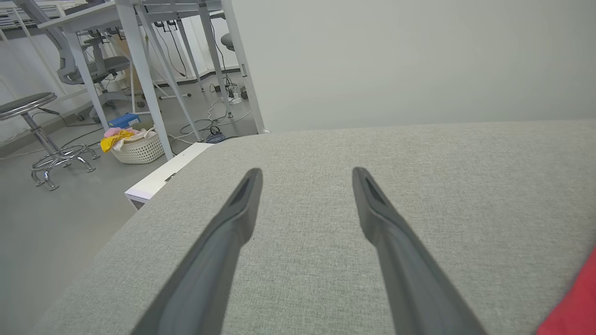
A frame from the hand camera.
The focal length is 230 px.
(1) What distance is the spot at pixel [376, 24] from the camera at? Round it. Don't use digits.
Solution: twenty inches
(2) What distance is the spot at pixel [98, 125] from the camera at? Round it. Don't use digits.
Solution: eighty-four inches
(3) What distance is the pale wall at [395, 60] from the camera at? Round it. Don't use digits.
Solution: twenty-two inches
(4) What distance is the spot at pixel [91, 283] from the camera at? Round it. Don't use digits.
Solution: nine inches
